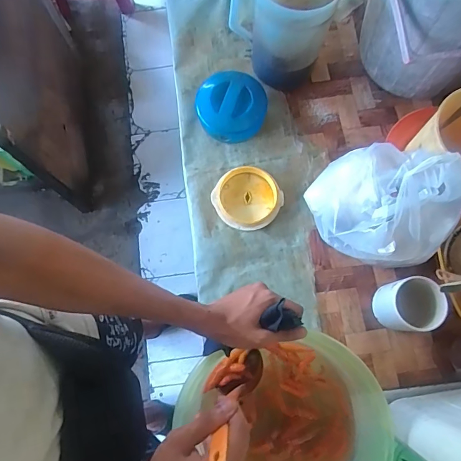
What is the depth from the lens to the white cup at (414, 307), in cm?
63.9
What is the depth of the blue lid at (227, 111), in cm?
75.1
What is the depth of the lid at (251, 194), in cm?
72.7
